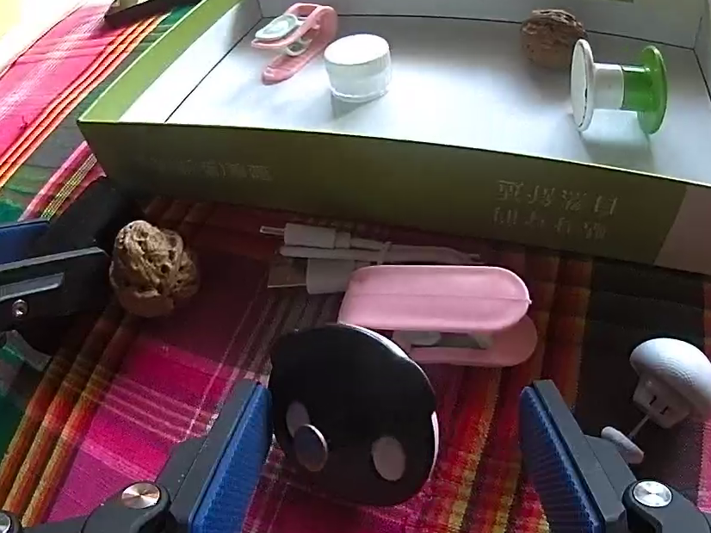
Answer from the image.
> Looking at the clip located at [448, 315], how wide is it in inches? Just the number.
1.0
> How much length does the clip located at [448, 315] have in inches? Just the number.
1.8
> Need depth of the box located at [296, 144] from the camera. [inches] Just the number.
5.8
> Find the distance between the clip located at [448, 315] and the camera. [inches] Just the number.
4.7
